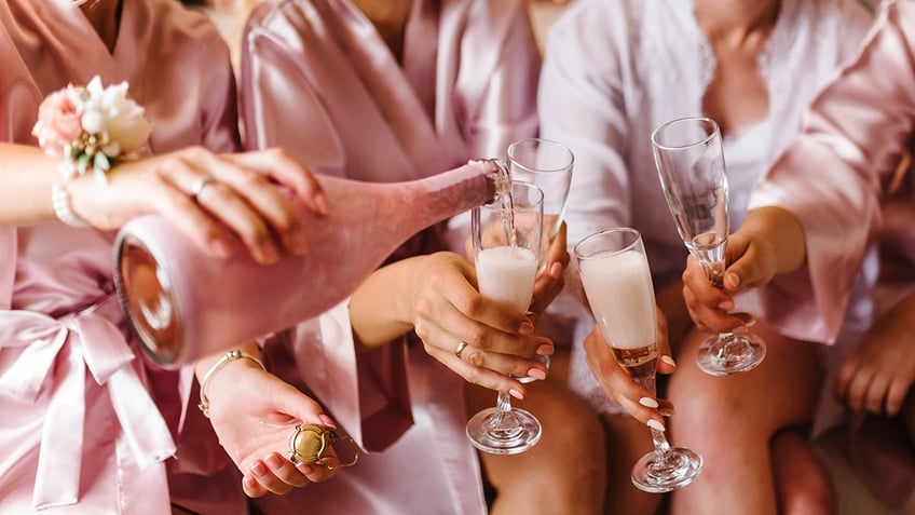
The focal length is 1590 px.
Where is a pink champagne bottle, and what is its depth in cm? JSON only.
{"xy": [286, 287], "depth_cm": 100.0}
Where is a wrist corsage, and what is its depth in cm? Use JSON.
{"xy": [89, 135], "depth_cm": 98.8}
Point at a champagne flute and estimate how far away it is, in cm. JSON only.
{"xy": [513, 289], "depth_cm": 119.9}
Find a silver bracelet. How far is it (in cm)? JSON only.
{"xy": [216, 369], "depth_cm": 126.3}
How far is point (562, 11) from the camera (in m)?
1.62
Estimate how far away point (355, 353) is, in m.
1.36
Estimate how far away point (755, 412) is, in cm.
142.9
